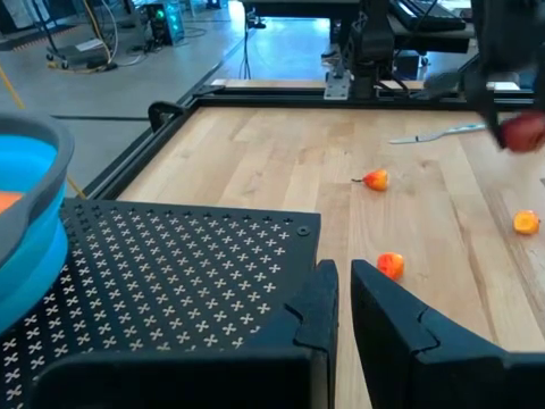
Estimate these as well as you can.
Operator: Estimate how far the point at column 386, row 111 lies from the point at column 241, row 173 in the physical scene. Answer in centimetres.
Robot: ~35.0 centimetres
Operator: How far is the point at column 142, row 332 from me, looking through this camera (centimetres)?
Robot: I'd estimate 21.2 centimetres.
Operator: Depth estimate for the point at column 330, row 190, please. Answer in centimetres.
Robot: That's 54.0 centimetres.
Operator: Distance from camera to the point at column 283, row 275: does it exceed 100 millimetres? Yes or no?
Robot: Yes
